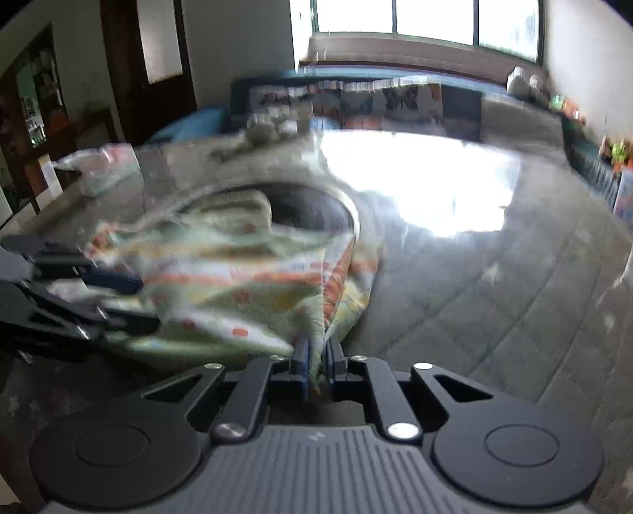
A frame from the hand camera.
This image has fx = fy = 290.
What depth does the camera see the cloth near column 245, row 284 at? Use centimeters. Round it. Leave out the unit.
20
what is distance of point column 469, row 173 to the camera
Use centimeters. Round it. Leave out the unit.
40
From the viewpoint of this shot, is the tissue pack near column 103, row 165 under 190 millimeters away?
no
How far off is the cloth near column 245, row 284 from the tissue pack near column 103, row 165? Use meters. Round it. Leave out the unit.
0.48
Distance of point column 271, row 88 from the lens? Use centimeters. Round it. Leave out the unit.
154
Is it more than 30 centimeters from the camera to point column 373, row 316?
no
